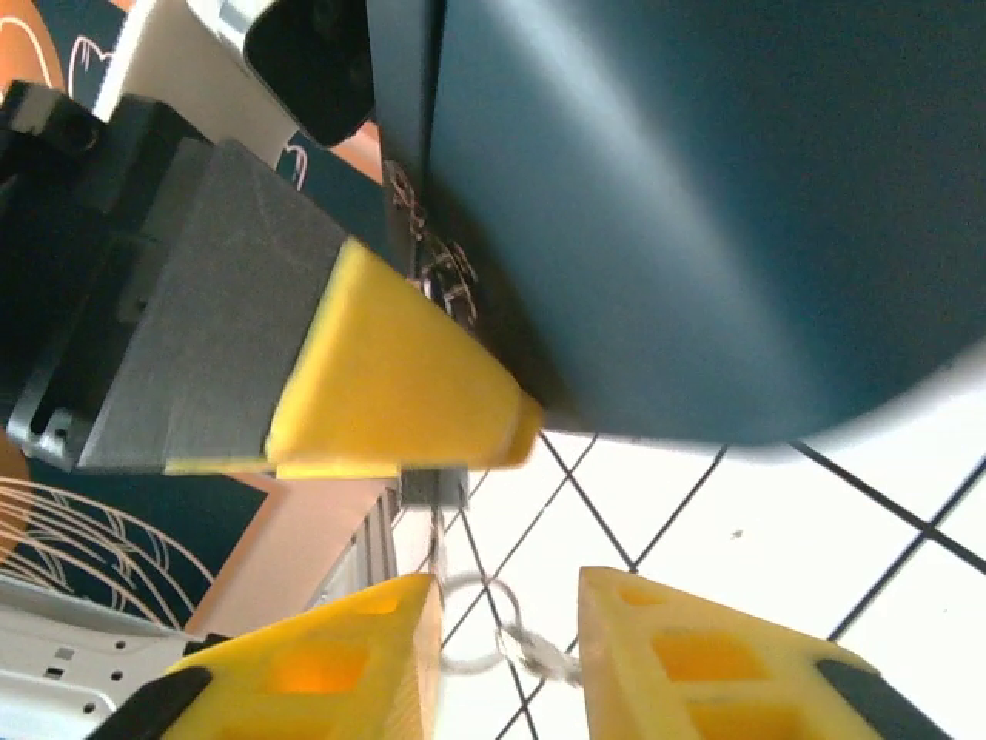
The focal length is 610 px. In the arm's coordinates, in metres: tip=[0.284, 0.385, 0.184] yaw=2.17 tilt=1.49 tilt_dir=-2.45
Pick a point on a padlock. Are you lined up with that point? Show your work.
Padlock: at (446, 275)
Where the gripper would land if it went straight down: below the picture
Gap right in the picture ~ 0.020 m
Gap up in the picture ~ 0.045 m
Picture right, in the arm's axes = (cos(yaw), sin(yaw)) = (cos(2.17), sin(2.17)) = (-0.564, 0.826)
Picture up, in the arm's axes = (-sin(yaw), cos(yaw)) = (-0.826, -0.564)
Move = gap right * picture right + gap up * picture up = 0.020 * (-0.564, 0.826) + 0.045 * (-0.826, -0.564) = (-0.048, -0.009) m
Target = tip + move = (0.284, 0.385) + (-0.048, -0.009) = (0.236, 0.376) m
Distance to move = sqrt((-0.048)**2 + (-0.009)**2) = 0.049 m
Lined up (within 0.02 m)? 0.049 >= 0.02, so no
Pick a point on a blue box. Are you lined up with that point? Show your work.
Blue box: at (678, 201)
Where the gripper would land if it went straight down: below the picture
Gap right in the picture ~ 0.059 m
Gap up in the picture ~ -0.008 m, after correcting for the viewing angle (in raw pixels, the point is above the landing spot)
Picture right, in the arm's axes = (cos(yaw), sin(yaw)) = (cos(2.17), sin(2.17)) = (-0.564, 0.826)
Picture up, in the arm's axes = (-sin(yaw), cos(yaw)) = (-0.826, -0.564)
Move = gap right * picture right + gap up * picture up = 0.059 * (-0.564, 0.826) + (-0.008) * (-0.826, -0.564) = (-0.027, 0.053) m
Target = tip + move = (0.284, 0.385) + (-0.027, 0.053) = (0.257, 0.438) m
Distance to move = sqrt((-0.027)**2 + 0.053**2) = 0.059 m
Lined up (within 0.02 m)? 0.059 >= 0.02, so no
